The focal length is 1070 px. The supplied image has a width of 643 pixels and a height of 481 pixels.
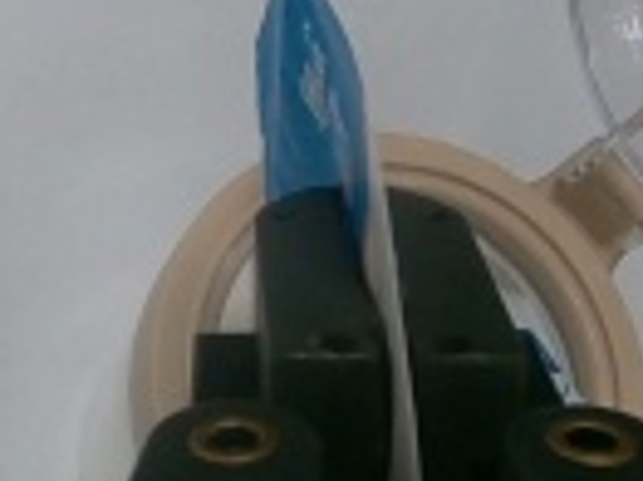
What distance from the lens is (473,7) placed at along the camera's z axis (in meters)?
0.306

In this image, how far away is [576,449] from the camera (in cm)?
8.0

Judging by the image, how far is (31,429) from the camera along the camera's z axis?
227 mm

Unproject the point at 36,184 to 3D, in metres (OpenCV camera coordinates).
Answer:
(-0.067, -0.013, 0.248)

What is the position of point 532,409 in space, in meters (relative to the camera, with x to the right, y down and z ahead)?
(0.017, 0.013, 0.084)

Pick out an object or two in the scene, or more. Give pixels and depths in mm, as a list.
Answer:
- round beige-rimmed container (188, 292): 149 mm

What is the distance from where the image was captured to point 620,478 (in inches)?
2.95

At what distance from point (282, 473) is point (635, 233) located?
0.113 meters

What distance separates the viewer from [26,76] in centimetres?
25.7

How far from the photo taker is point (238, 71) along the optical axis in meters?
0.275

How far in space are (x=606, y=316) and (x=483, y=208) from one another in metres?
0.026

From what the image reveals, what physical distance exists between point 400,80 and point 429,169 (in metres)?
0.125

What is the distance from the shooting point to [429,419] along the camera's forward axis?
3.46 inches

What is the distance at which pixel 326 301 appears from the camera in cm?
9.7
